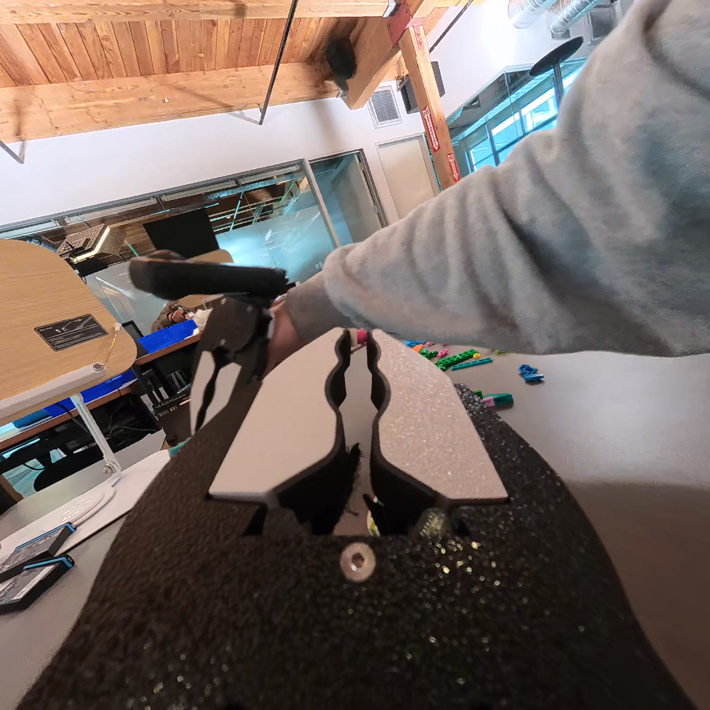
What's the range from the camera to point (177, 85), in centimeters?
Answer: Around 321.8 centimeters.
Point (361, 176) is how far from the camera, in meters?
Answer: Around 4.498 meters.
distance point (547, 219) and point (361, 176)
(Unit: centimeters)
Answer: Around 507.9 centimeters.
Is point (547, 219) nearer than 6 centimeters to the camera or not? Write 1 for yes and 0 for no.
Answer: 0
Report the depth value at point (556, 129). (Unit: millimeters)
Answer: Around 150 millimeters.
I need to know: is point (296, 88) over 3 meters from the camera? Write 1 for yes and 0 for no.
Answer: 1
